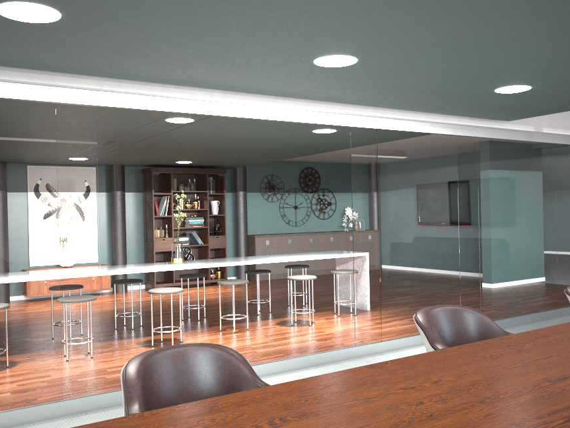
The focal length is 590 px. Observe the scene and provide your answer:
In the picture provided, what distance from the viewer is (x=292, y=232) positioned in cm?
1142

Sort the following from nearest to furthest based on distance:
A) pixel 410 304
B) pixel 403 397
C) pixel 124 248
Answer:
pixel 403 397, pixel 410 304, pixel 124 248

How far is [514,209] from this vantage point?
19.3ft

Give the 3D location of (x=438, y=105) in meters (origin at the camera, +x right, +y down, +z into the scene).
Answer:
(1.24, -0.88, 4.72)

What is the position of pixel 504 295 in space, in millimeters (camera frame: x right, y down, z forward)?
(2191, 812, 5780)

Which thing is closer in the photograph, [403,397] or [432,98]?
[403,397]

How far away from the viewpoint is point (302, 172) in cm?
1154

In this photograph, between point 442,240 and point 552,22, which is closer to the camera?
point 552,22

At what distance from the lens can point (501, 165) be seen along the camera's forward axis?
5777mm

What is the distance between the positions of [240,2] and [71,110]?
66.4 inches

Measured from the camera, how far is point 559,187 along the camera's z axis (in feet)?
20.7

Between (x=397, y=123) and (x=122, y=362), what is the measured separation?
304 cm

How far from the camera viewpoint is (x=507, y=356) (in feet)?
6.07

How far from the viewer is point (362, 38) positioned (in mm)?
2878

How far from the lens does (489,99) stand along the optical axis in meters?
4.51

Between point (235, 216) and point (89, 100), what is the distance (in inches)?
276

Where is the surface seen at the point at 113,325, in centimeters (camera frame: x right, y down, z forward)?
(-189, 123, 651)

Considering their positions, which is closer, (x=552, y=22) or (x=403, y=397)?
(x=403, y=397)

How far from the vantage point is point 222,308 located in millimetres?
7460

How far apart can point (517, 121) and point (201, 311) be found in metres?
4.25

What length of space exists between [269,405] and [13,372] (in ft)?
8.28

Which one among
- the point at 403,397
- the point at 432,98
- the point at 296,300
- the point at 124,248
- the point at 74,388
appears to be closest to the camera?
the point at 403,397

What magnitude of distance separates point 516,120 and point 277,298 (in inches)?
160
